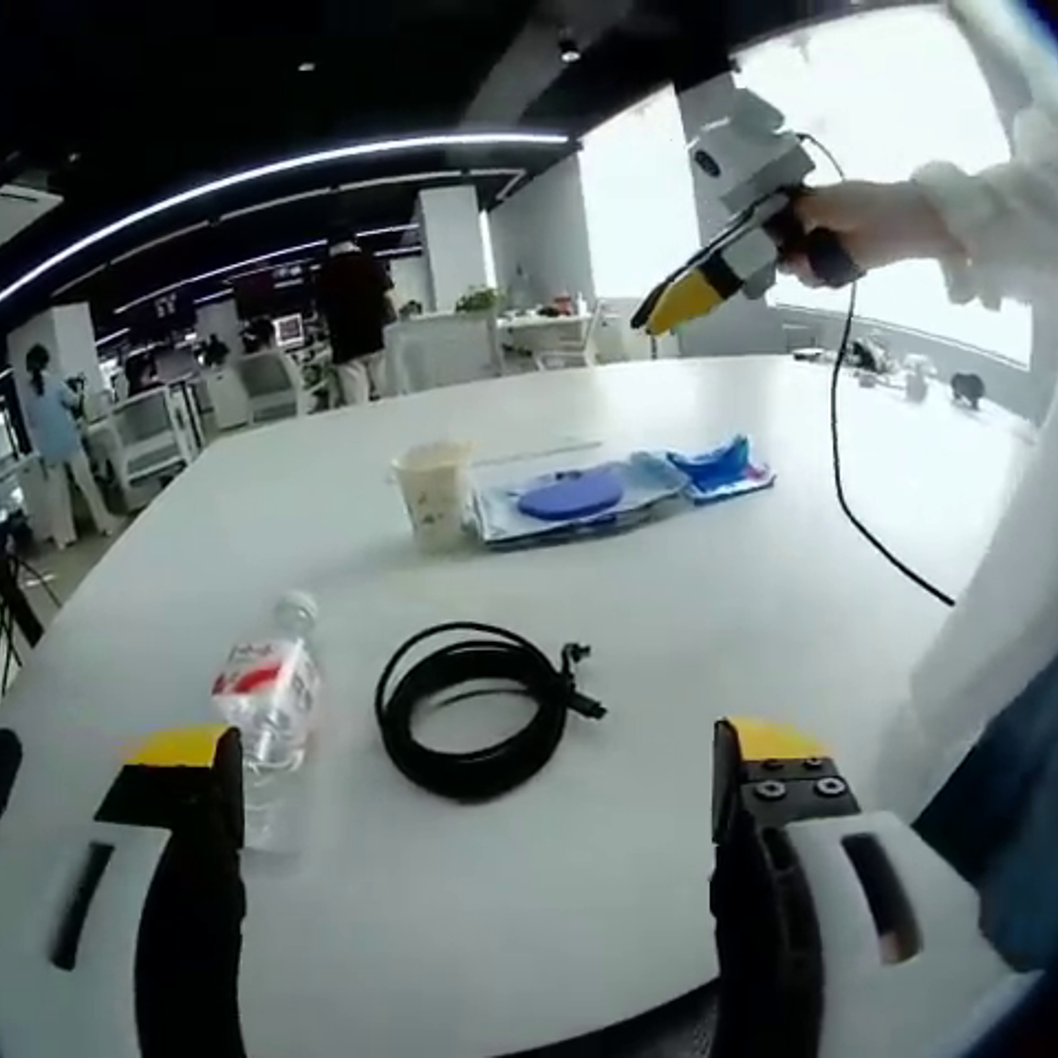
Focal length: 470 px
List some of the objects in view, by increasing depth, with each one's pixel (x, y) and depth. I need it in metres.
clear plastic bottle: [267, 686], 0.212 m
coiled black cable: [505, 655], 0.276 m
paper cup: [433, 477], 0.377 m
blue wet wipes package: [646, 479], 0.453 m
blue wet wipes package: [726, 472], 0.472 m
green potted plant: [486, 298], 3.607 m

